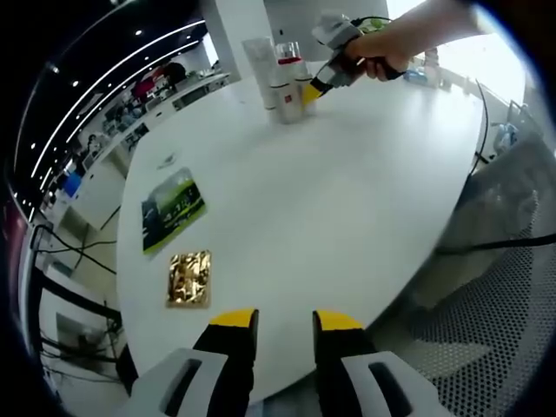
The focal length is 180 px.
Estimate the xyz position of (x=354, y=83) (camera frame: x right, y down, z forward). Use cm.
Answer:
(22.8, -48.3, 44.9)

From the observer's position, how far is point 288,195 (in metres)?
0.21

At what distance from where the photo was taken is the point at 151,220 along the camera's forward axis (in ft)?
0.78

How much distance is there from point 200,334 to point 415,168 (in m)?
0.33

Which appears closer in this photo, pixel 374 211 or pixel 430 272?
pixel 430 272

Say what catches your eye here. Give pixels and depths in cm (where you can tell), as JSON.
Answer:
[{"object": "tall white tube", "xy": [261, 62]}, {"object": "red collar", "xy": [289, 61]}, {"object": "round white tabletop", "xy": [330, 200], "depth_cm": 19.5}, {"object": "square gold foil packet", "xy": [189, 279], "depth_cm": 17.2}]

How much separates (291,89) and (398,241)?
0.970ft

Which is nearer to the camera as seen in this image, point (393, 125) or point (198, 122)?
point (393, 125)

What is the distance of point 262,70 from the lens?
229 millimetres

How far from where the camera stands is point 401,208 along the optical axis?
17.2 centimetres

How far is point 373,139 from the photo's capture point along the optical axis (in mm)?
246

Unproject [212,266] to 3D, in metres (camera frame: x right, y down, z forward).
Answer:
(-0.077, 0.041, 0.178)

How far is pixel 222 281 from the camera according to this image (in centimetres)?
16.7

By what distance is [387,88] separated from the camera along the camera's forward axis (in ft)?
1.35

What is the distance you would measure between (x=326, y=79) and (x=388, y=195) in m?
0.21

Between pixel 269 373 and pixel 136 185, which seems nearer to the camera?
pixel 269 373

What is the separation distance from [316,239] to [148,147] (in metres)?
0.70

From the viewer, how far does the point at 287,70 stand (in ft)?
0.81
